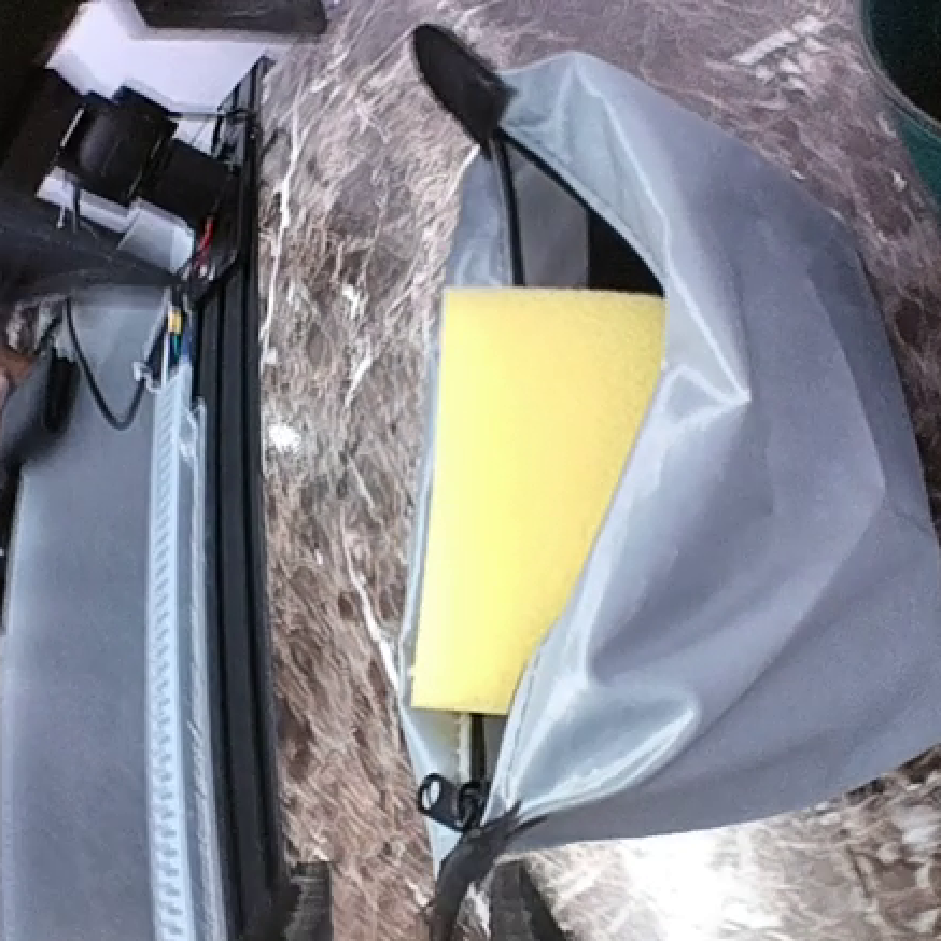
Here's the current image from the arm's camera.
lateral correction for the yellow block ... right
fingertip approach distance the yellow block ... 76 millimetres
